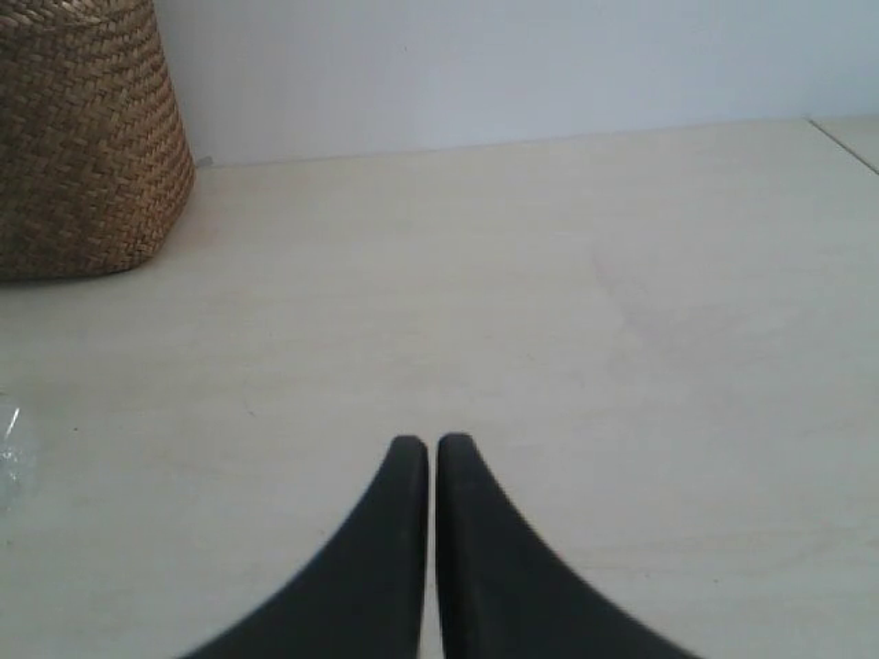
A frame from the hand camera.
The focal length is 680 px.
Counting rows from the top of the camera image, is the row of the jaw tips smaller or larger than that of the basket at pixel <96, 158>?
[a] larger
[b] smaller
a
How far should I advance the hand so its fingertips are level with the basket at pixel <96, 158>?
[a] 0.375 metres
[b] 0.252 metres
a
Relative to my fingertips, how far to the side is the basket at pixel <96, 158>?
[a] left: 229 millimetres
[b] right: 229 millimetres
a
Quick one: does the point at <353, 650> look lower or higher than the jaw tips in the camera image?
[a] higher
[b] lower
b
